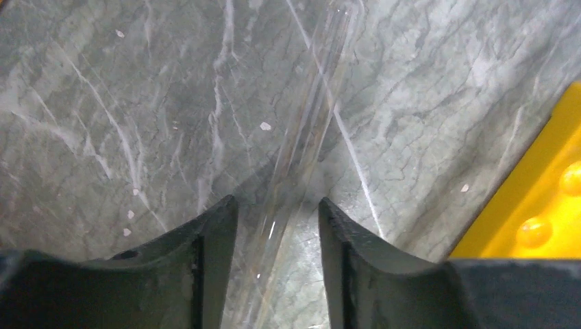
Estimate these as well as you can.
does the spot at pixel 303,265 sit further than 400 mm away from the lens
True or false?
Answer: false
Distance from camera to the spot at pixel 465,109: does it exceed 300 mm? True or false?
Answer: false
Measure the spot at pixel 419,166 to the spot at pixel 236,258, straight line. [mm] Number only.
Answer: 108
What's the z-distance of the spot at pixel 399,251 from the camera in mm? Number only.
Answer: 81
Is the spot at pixel 236,258 nearer to the camera than the spot at pixel 250,18, or the other way round?
Answer: spot at pixel 250,18
Camera distance of the spot at pixel 419,166 in mm? Number only.
Answer: 149
Where along the depth axis is the spot at pixel 500,218, counting from the camera in mm? Number only.
Answer: 148
Please compute the straight-line distance between the spot at pixel 250,18 and the spot at pixel 399,251. [mm] Number only.
Answer: 110
